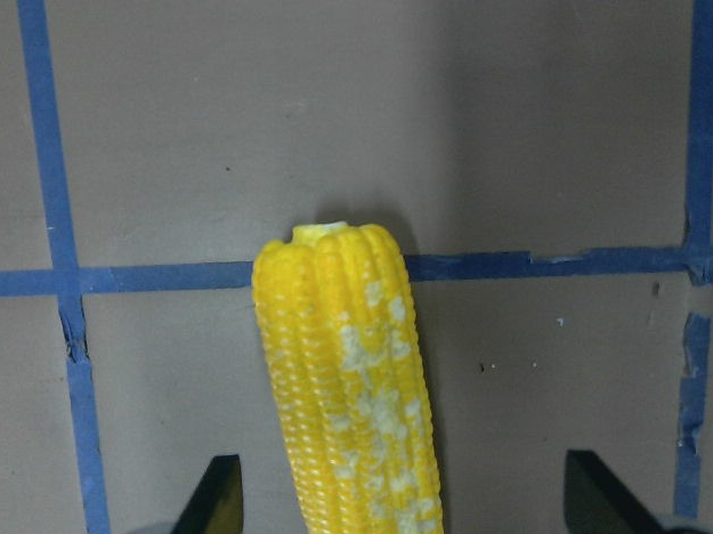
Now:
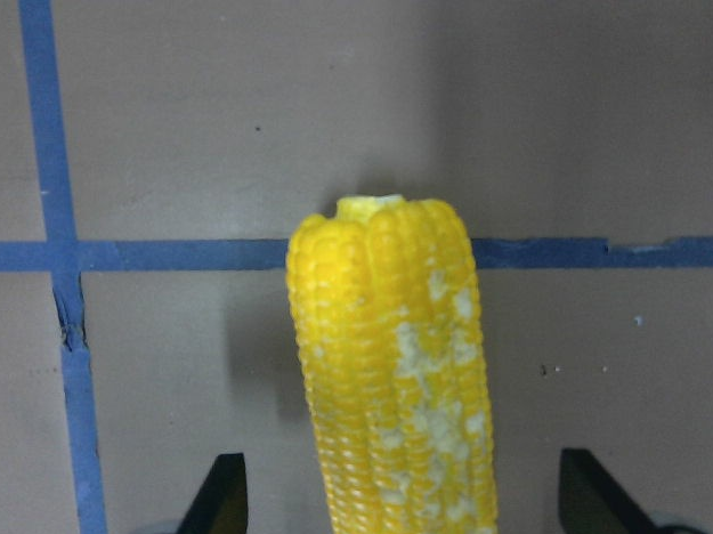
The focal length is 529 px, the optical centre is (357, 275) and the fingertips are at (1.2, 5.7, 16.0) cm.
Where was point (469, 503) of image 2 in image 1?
[410, 477]
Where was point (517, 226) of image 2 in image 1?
[451, 244]
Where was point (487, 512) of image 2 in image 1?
[428, 485]
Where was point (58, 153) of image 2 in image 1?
[61, 195]
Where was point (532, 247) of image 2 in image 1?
[465, 261]
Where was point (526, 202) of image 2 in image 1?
[458, 223]
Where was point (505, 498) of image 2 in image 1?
[458, 478]
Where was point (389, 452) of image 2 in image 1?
[339, 434]
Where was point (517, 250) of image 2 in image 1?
[452, 264]
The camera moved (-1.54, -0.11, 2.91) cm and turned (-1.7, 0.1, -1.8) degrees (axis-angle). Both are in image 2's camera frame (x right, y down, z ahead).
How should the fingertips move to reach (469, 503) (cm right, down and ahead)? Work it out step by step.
Same point in image 1: (410, 477)
Lens distortion: small
Without the rotation = (410, 477) rotated by (1.7, -0.1, 1.8) degrees = (402, 461)
Disparity in x = 402 - 469 = -67 px
Pixels from centre = 402 - 357 = 45 px
Depth = (focal length * move right - pixels from centre * move ahead) / disparity = (529 * (-1.54) - 45 * 2.91) / (-67) = (-814.66 - 130.95) / (-67) = -945.61 / (-67) = 14.1 cm
Right of the camera = (x - centre x) * depth / focal length = (469 - 357) * 14.1 / 529 = 3.0 cm
Down from the camera = (y - centre y) * depth / focal length = (503 - 275) * 14.1 / 529 = 6.1 cm
From the fingertips = (right, down, depth) - fingertips = (3.0, 6.1, 14.1) - (1.2, 5.7, 16.0) = (1.8, 0.4, -1.9) cm
Between the fingers? yes
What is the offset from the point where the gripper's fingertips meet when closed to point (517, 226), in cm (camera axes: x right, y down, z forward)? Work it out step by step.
Same point in image 1: (451, 244)
Lens distortion: small
Without the rotation = (451, 244) rotated by (1.7, -0.1, 1.8) degrees = (451, 231)
Disparity in x = 451 - 517 = -66 px
Pixels from centre = 451 - 357 = 94 px
Depth = (focal length * move right - pixels from centre * move ahead) / disparity = (529 * (-1.54) - 94 * 2.91) / (-66) = (-814.66 - 273.54) / (-66) = -1088.2 / (-66) = 16.5 cm
Right of the camera = (x - centre x) * depth / focal length = (517 - 357) * 16.5 / 529 = 5.0 cm
Down from the camera = (y - centre y) * depth / focal length = (226 - 275) * 16.5 / 529 = -1.5 cm
From the fingertips = (right, down, depth) - fingertips = (5.0, -1.5, 16.5) - (1.2, 5.7, 16.0) = (3.8, -7.2, 0.5) cm
Between the fingers? no
